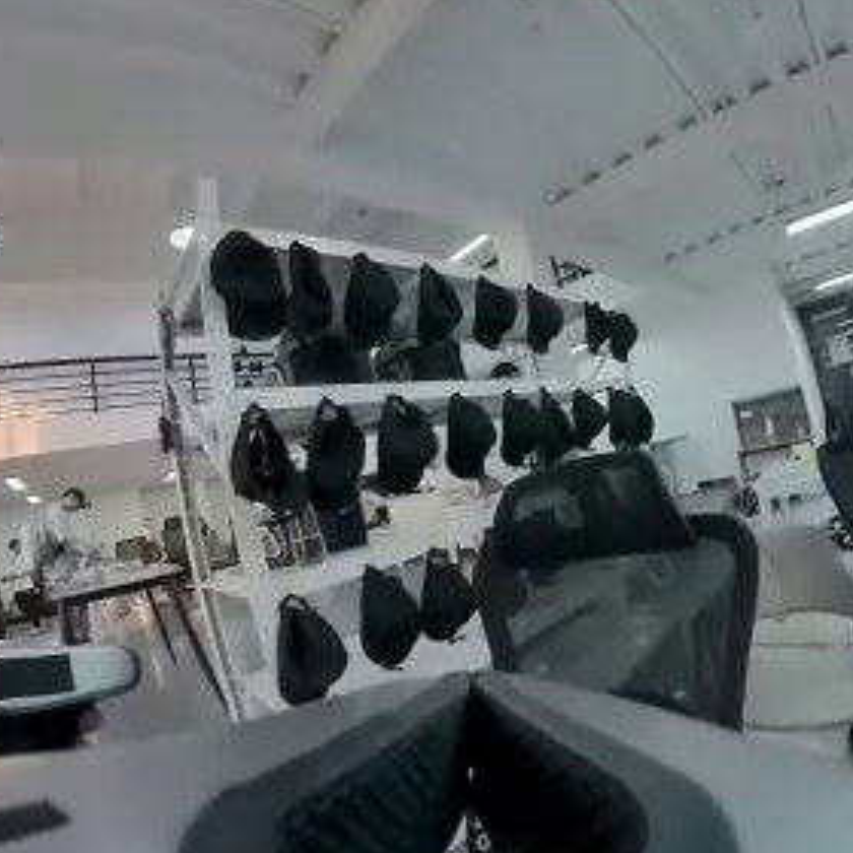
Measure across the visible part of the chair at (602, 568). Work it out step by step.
Real size ≈ 48.5 cm
Opposite edges: (482, 538), (754, 606)
Size in the image = √((754 − 482)² + (606 − 538)²) = 280 px
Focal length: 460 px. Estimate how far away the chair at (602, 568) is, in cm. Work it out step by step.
Depth = focal length × real size ÷ size in the image = 460 × 48.5 ÷ 280 = 79.7 cm
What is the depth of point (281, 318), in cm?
103.6
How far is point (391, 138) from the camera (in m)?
2.146
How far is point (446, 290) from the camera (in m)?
1.408
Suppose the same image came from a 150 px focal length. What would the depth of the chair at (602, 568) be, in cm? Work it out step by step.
Depth = focal length × real size ÷ size in the image = 150 × 48.5 ÷ 280 = 26.0 cm
